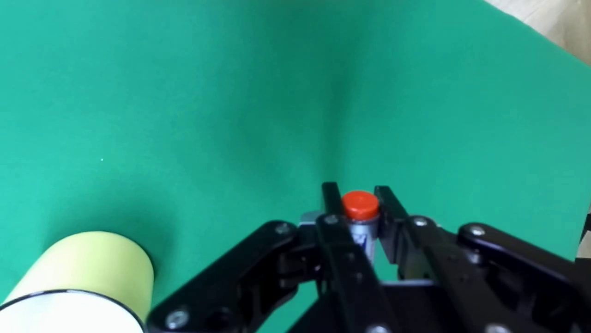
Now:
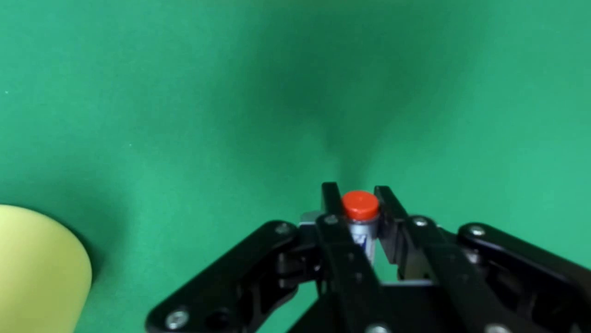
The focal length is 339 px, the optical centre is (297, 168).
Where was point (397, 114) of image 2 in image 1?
[353, 147]
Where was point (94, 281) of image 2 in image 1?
[153, 282]
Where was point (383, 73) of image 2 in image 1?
[340, 122]
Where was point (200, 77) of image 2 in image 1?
[220, 137]
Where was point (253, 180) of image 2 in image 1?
[258, 201]
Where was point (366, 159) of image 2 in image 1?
[336, 179]
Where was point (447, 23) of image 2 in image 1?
[378, 85]
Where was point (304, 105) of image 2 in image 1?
[288, 148]
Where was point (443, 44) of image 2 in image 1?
[378, 98]
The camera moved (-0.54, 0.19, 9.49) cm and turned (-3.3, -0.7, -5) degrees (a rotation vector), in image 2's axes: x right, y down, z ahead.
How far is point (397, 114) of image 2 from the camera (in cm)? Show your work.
Match in image 1: (353, 147)
Lens distortion: small
Without the rotation = (353, 147) rotated by (3.3, 0.7, 5) degrees = (360, 132)
Shift in x = 360 - 397 = -37 px
Pixels from centre = 360 - 297 = 63 px
Depth = (focal length × move right - pixels from centre × move ahead) / shift = (339 × (-0.54) - 63 × 9.49) / (-37) = (-183.06 - 597.87) / (-37) = -780.93 / (-37) = 21.1 cm
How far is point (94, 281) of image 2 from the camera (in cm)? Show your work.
Match in image 1: (153, 282)
Lens distortion: small
Without the rotation = (153, 282) rotated by (3.3, 0.7, 5) degrees = (152, 248)
Shift in x = 152 - 94 = 58 px
Pixels from centre = 152 - 297 = -145 px
Depth = (focal length × move right - pixels from centre × move ahead) / shift = (339 × (-0.54) - (-145) × 9.49) / 58 = (-183.06 - (-1376.05)) / 58 = 1192.99 / 58 = 20.6 cm
